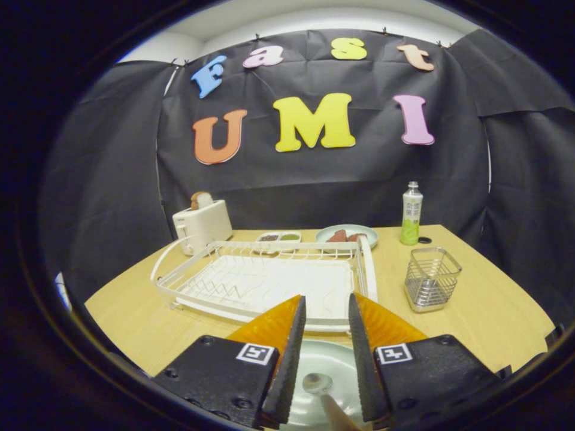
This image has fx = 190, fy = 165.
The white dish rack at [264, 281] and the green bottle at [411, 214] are 44 centimetres apart.
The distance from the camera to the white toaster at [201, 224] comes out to 57 centimetres.
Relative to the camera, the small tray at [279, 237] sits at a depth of 69 centimetres.
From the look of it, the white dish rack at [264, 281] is 41 centimetres from the camera.
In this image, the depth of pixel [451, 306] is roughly 21 centimetres.
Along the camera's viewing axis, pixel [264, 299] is 35 centimetres out.
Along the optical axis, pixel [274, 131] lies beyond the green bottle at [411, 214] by 31 centimetres.
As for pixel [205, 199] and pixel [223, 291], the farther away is pixel [205, 199].
